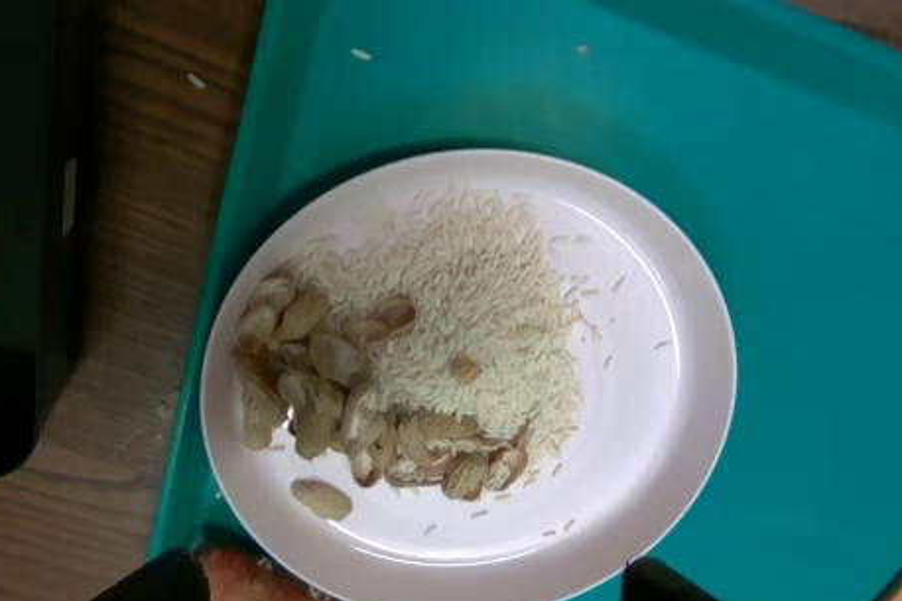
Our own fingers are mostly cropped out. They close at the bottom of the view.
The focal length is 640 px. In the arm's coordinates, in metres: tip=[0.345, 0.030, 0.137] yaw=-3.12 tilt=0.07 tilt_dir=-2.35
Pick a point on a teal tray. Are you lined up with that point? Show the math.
Teal tray: at (839, 168)
Going straight down, the gripper lands at: (393, 303)
Error right in the image ≈ 0.151 m
Error up in the image ≈ 0.044 m
Image right, in the arm's axes = (cos(yaw), sin(yaw)) = (cos(-3.12), sin(-3.12)) = (-1.000, -0.022)
Image up, in the arm's axes = (-sin(yaw), cos(yaw)) = (0.022, -1.000)
Move = error right × image right + error up × image up = 0.151 × (-1.000, -0.022) + 0.044 × (0.022, -1.000) = (-0.150, -0.047) m
Goal = tip + move = (0.345, 0.030) + (-0.150, -0.047) = (0.195, -0.017) m
Length of the move = √((-0.150)² + (-0.047)²) = 0.157 m
Lined up (within 0.02 m)? 0.157 ≥ 0.02, so no
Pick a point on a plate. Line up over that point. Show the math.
Plate: at (503, 562)
Going straight down, the gripper lands at: (393, 303)
Error right in the image ≈ 0.046 m
Error up in the image ≈ -0.118 m
Image right, in the arm's axes = (cos(yaw), sin(yaw)) = (cos(-3.12), sin(-3.12)) = (-1.000, -0.022)
Image up, in the arm's axes = (-sin(yaw), cos(yaw)) = (0.022, -1.000)
Move = error right × image right + error up × image up = 0.046 × (-1.000, -0.022) + (-0.118) × (0.022, -1.000) = (-0.049, 0.117) m
Goal = tip + move = (0.345, 0.030) + (-0.049, 0.117) = (0.296, 0.147) m
Length of the move = √((-0.049)² + 0.117²) = 0.127 m
Already lined up (within 0.02 m)? 0.127 ≥ 0.02, so no
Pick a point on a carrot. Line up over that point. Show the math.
Carrot: at (262, 600)
Going straight down, the gripper lands at: (393, 303)
Error right in the image ≈ -0.053 m
Error up in the image ≈ -0.124 m
Image right, in the arm's axes = (cos(yaw), sin(yaw)) = (cos(-3.12), sin(-3.12)) = (-1.000, -0.022)
Image up, in the arm's axes = (-sin(yaw), cos(yaw)) = (0.022, -1.000)
Move = error right × image right + error up × image up = -0.053 × (-1.000, -0.022) + (-0.124) × (0.022, -1.000) = (0.050, 0.125) m
Goal = tip + move = (0.345, 0.030) + (0.050, 0.125) = (0.395, 0.155) m
Length of the move = √(0.050² + 0.125²) = 0.135 m
Already lined up (within 0.02 m)? 0.135 ≥ 0.02, so no
